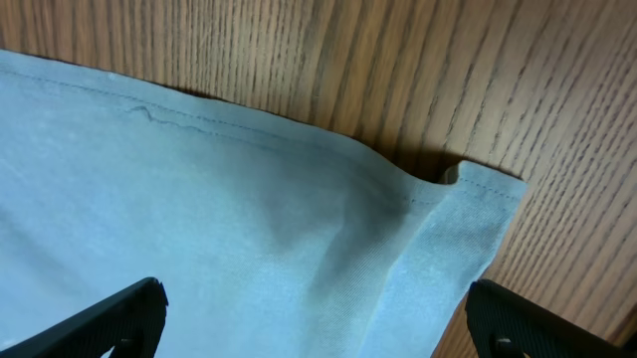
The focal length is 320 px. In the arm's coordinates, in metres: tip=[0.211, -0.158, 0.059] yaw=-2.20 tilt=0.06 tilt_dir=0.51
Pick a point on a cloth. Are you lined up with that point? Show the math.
Cloth: at (317, 254)
Going straight down, the gripper lands at: (323, 194)
Error right in the picture ≈ -0.003 m
Error up in the picture ≈ -0.035 m
Picture right, in the arm's axes = (cos(yaw), sin(yaw)) = (cos(-2.20), sin(-2.20)) = (-0.589, -0.808)
Picture up, in the arm's axes = (-sin(yaw), cos(yaw)) = (0.808, -0.589)
Move = error right × picture right + error up × picture up = -0.003 × (-0.589, -0.808) + (-0.035) × (0.808, -0.589) = (-0.027, 0.023) m
Goal = tip + move = (0.211, -0.158) + (-0.027, 0.023) = (0.184, -0.135) m
Length of the move = √((-0.027)² + 0.023²) = 0.035 m
Lined up (within 0.02 m)? 0.035 ≥ 0.02, so no
